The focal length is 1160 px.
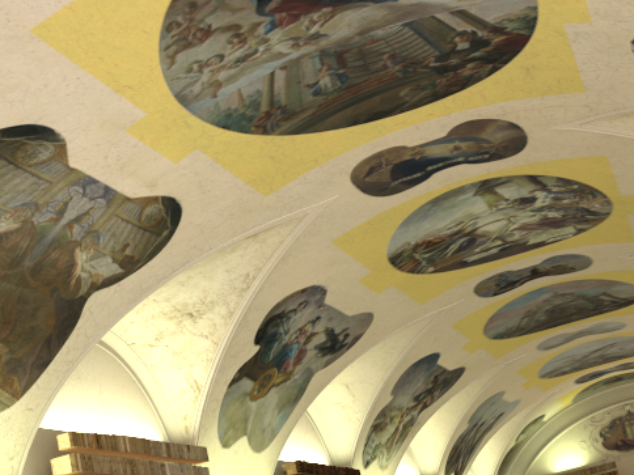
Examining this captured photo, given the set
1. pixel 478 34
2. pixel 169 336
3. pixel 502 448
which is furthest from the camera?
pixel 502 448

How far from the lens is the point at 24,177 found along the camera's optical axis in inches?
465

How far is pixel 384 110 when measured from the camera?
45.9 ft

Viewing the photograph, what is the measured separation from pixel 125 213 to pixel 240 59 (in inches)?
102

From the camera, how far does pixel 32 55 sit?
34.4 feet

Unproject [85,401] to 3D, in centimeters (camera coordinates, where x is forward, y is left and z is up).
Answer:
(1630, 320, -228)

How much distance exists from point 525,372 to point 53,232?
71.9 feet

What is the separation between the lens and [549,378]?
34992 millimetres

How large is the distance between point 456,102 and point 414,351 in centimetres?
1117

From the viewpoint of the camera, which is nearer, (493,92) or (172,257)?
(493,92)

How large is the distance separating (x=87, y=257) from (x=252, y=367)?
5.90 m

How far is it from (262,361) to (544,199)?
5294mm

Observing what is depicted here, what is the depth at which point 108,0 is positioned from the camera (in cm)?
1031

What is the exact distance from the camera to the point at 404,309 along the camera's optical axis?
2191 centimetres

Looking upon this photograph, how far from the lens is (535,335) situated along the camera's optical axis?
28711 mm

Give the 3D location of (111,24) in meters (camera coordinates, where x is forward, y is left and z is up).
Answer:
(10.62, 1.80, 1.88)

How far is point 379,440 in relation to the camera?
2664cm

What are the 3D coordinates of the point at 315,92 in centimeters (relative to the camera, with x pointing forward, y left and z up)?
(1307, 1, 161)

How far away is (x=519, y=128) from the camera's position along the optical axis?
15212mm

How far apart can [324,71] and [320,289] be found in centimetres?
660

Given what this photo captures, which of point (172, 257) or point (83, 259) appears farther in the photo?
point (172, 257)

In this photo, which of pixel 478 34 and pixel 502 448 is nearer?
pixel 478 34

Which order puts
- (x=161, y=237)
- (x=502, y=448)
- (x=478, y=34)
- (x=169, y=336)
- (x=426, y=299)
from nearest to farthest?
(x=478, y=34) → (x=161, y=237) → (x=169, y=336) → (x=426, y=299) → (x=502, y=448)
